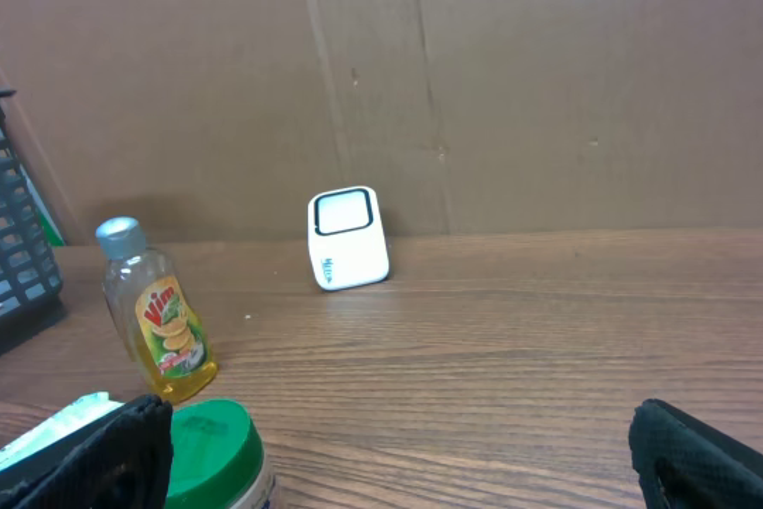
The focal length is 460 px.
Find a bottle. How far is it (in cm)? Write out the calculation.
Position in the image: (157, 323)
Edge pixels: (107, 220), (192, 394)
Apparent size = sqrt((192 - 107)^2 + (394 - 220)^2) = 194 px
Real size: about 16.5 cm
Distance = focal length * real size / apparent size = 460 * 16.5 / 194 = 39.1 cm
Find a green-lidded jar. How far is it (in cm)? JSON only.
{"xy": [223, 475], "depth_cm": 22.6}
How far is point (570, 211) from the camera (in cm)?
59.1
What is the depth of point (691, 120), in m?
0.505
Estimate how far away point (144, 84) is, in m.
0.707
